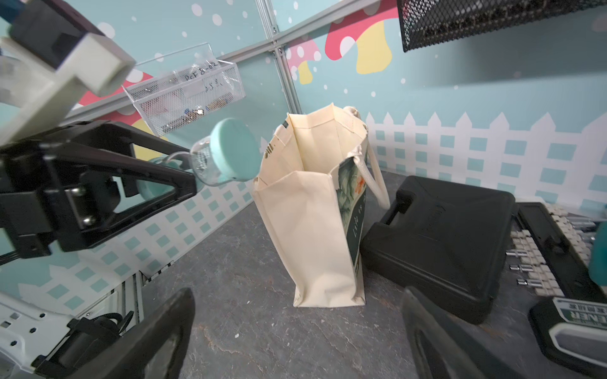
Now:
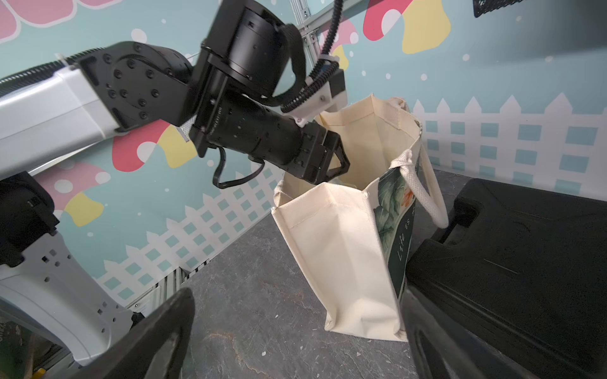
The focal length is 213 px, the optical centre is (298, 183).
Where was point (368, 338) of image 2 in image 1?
[331, 307]
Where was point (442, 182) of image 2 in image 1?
[388, 179]
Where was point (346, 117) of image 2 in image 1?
[312, 122]
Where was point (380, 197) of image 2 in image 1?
[339, 181]
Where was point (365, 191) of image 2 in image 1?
[329, 174]
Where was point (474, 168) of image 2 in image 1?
[412, 170]
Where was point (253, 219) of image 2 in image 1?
[220, 219]
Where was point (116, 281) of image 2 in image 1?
[64, 289]
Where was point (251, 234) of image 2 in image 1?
[220, 233]
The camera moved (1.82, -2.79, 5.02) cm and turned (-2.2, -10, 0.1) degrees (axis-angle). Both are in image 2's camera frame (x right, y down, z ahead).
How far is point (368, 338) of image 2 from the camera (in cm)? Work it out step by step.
In image 1: (331, 307)
Lens distortion: small, but non-square pixels can throw off triangulation
Depth by eye ≈ 32.9 cm
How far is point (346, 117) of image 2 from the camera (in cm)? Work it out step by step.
In image 1: (312, 122)
Lens distortion: small
Without the rotation = (312, 122) rotated by (2.2, 10, -0.1) degrees = (350, 111)
Shift in y = 111 - 117 = -6 px, too small to triangulate
Depth by eye ≈ 40.1 cm
